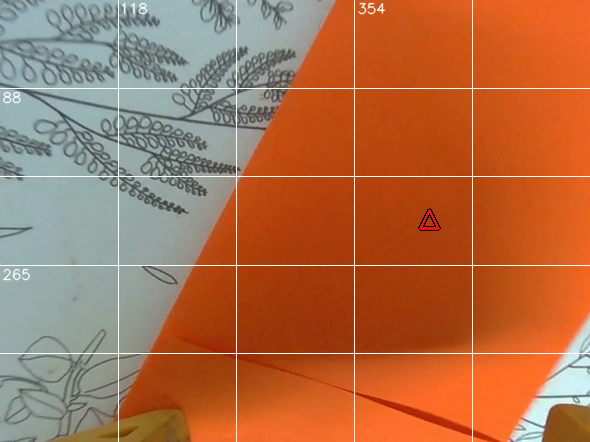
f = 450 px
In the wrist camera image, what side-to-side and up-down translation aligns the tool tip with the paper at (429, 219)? Right by 1.4 centimetres; up by 3.7 centimetres.
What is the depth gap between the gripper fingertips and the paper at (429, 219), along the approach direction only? About 2.7 centimetres.
